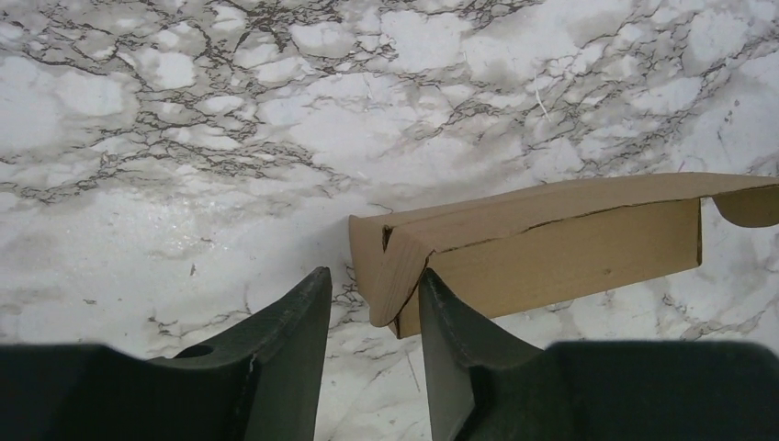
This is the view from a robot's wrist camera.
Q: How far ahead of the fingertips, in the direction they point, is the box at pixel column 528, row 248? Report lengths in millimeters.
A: About 30 mm.
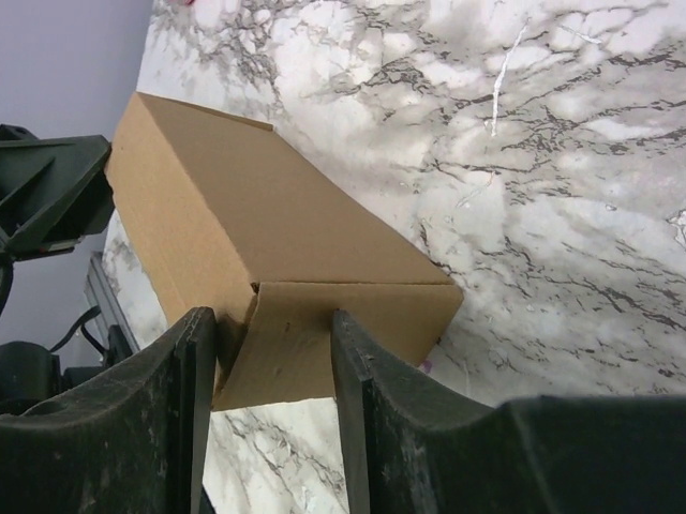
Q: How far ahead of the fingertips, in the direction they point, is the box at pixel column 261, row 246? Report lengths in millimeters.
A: About 19 mm.
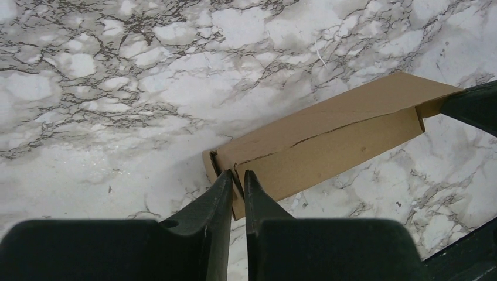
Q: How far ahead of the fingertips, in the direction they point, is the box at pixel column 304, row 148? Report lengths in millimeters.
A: About 33 mm.
